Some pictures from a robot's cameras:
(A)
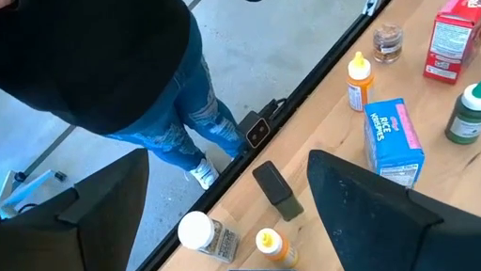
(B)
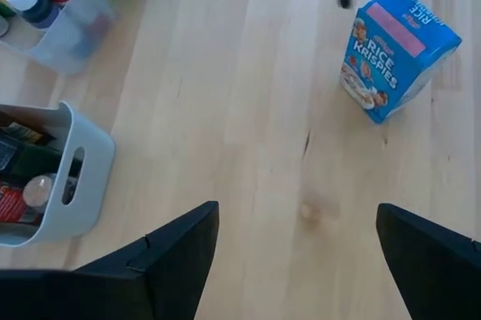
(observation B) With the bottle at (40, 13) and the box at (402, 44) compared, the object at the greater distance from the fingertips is the bottle.
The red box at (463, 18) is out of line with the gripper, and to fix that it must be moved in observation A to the left.
